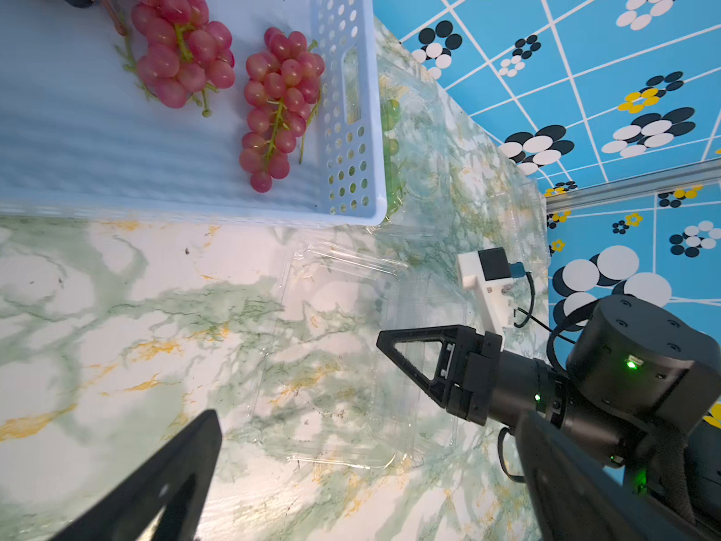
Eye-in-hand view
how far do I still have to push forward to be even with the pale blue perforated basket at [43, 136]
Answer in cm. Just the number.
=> 13.3
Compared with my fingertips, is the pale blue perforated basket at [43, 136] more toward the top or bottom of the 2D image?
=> top
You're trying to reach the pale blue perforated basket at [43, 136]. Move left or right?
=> left
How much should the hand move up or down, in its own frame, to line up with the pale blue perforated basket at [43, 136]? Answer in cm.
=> 6.5 up
